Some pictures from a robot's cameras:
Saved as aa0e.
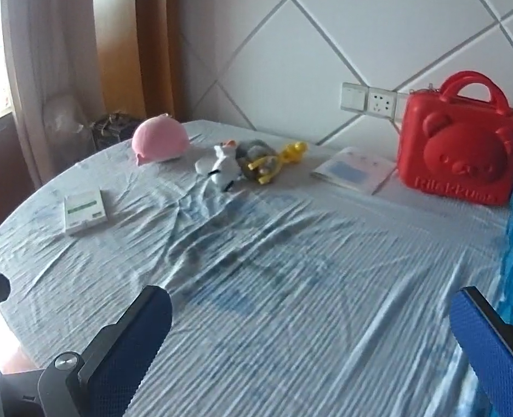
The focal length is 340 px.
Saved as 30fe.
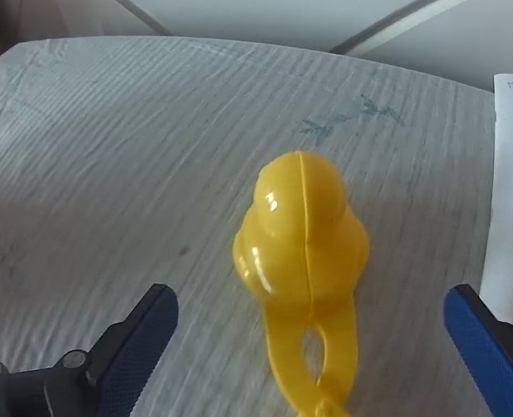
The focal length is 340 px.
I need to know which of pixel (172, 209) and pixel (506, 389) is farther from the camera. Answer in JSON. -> {"answer": "pixel (172, 209)"}
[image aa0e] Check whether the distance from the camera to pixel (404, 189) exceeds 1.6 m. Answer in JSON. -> {"answer": false}
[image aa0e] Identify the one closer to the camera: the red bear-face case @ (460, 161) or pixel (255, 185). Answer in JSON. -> {"answer": "red bear-face case @ (460, 161)"}
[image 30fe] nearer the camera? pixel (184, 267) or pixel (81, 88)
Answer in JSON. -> {"answer": "pixel (184, 267)"}
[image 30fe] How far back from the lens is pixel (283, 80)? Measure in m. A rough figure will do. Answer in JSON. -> {"answer_m": 0.21}
